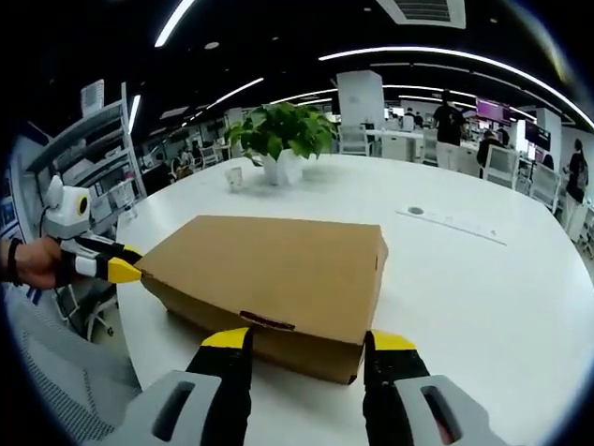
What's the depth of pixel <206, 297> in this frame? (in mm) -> About 135 mm.
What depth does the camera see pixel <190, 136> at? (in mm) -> About 5090 mm.
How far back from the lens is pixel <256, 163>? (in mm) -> About 775 mm.
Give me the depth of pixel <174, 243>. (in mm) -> About 233 mm.
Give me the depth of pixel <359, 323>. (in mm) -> About 95 mm.
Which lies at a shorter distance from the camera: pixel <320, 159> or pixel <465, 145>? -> Pixel <320, 159>.
